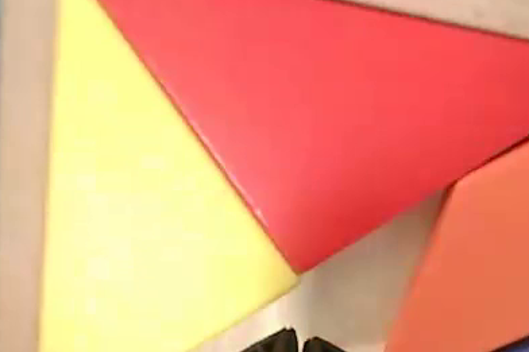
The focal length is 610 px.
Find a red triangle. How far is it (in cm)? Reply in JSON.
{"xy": [338, 109], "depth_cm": 10.7}
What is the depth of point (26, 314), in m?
0.12
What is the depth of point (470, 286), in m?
0.12
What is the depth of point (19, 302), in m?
0.12
